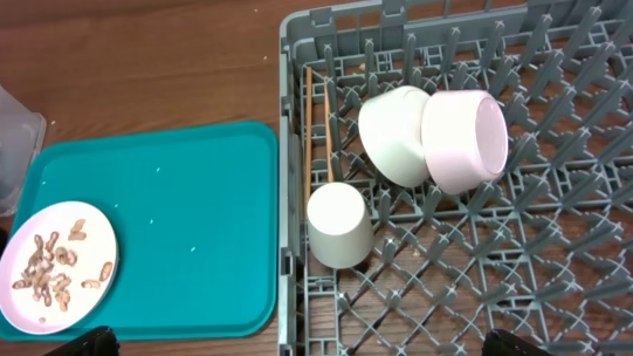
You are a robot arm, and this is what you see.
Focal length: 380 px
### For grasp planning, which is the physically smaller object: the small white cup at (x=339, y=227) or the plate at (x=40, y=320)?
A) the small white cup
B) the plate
A) the small white cup

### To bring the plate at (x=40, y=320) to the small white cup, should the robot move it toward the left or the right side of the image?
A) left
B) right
B) right

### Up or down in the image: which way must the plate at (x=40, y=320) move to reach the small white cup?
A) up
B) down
A) up

